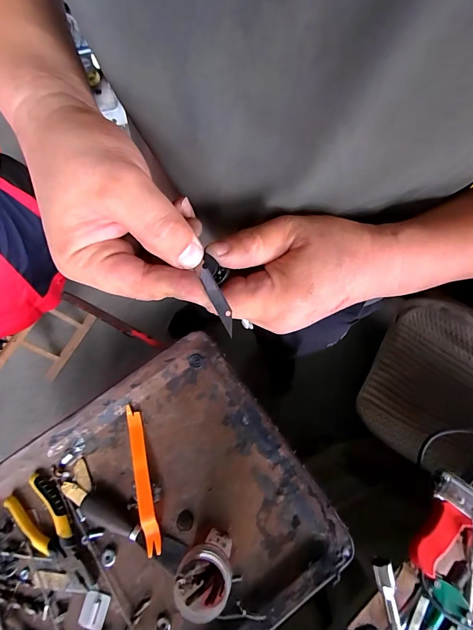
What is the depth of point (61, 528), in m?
0.453
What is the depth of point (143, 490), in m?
0.457
